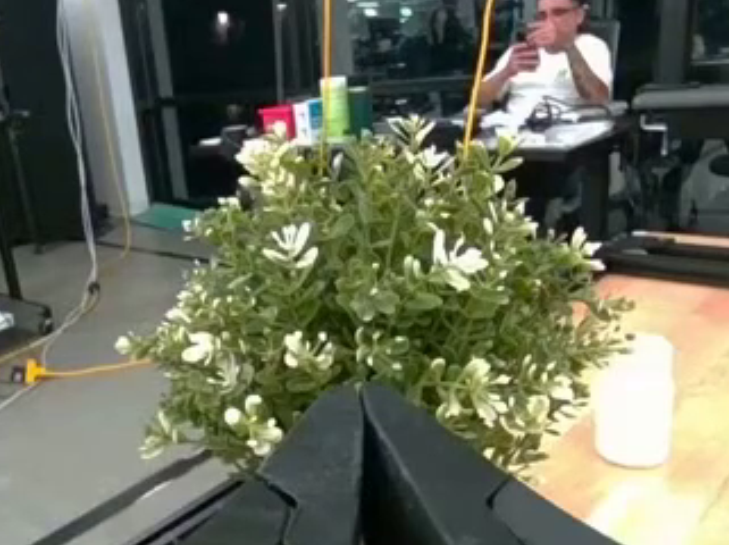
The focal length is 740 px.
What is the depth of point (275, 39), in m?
3.990
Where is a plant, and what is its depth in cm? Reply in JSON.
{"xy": [387, 278], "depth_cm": 25.5}
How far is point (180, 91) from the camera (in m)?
4.671
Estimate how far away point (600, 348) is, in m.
0.265
